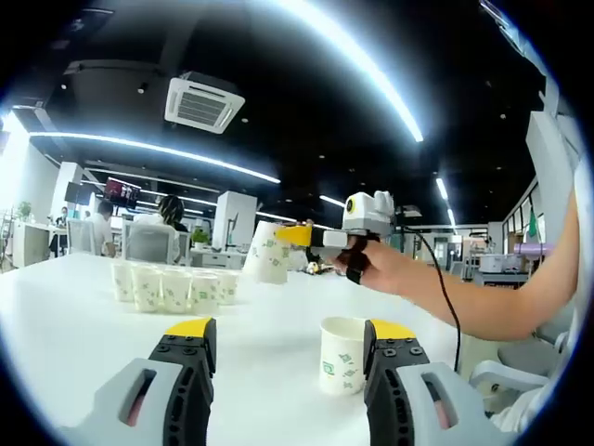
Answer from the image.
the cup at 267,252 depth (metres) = 0.27
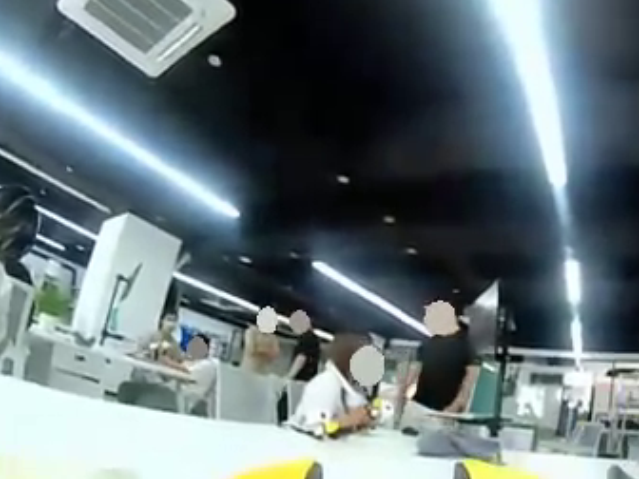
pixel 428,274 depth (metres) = 4.83
